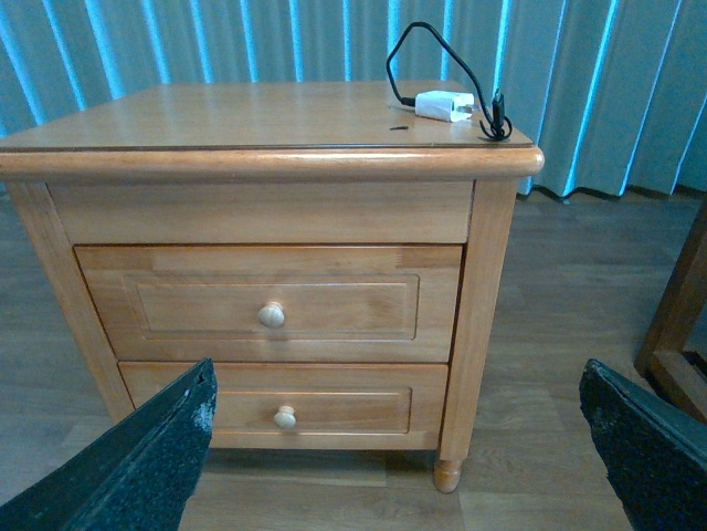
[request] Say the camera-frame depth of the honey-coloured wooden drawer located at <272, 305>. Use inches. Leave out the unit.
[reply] 17.2
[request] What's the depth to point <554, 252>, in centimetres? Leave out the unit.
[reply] 121.0
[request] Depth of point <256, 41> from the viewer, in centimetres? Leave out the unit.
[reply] 124.1
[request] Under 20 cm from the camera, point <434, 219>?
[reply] No
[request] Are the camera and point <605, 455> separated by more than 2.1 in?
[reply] Yes
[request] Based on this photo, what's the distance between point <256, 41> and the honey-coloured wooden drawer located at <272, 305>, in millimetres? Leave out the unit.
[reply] 1075
